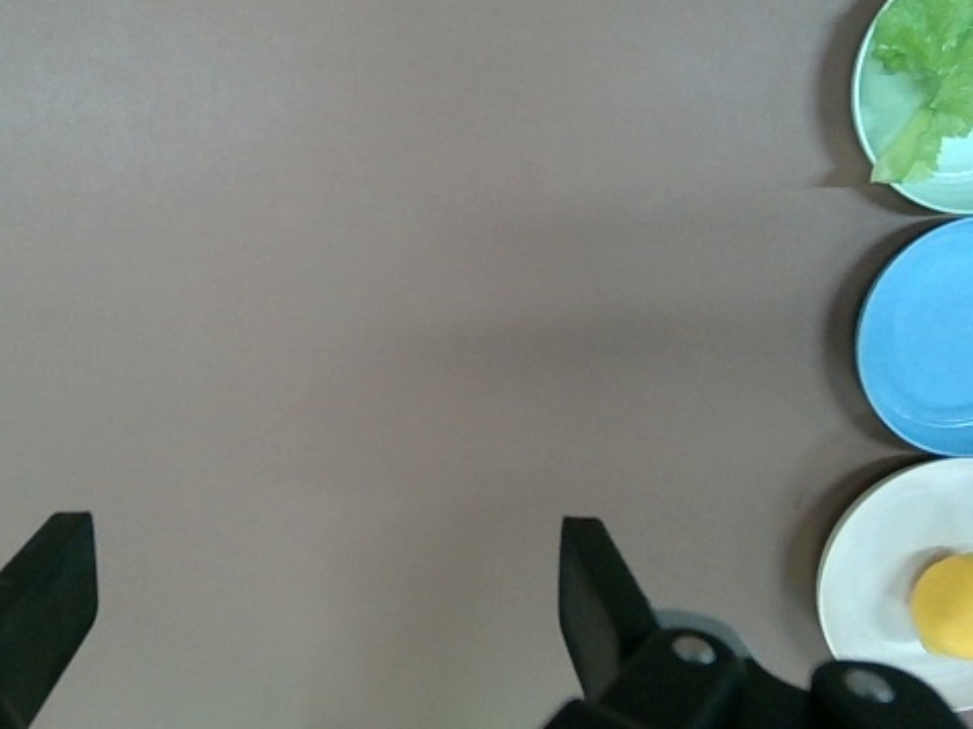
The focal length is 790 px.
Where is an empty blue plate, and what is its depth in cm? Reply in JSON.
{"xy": [941, 337], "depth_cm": 64.5}
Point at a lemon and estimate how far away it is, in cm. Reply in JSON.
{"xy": [963, 603], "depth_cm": 63.3}
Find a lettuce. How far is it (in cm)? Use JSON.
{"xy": [941, 74], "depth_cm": 60.2}
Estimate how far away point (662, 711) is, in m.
0.09
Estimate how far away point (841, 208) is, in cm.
63.3
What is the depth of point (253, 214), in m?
0.62
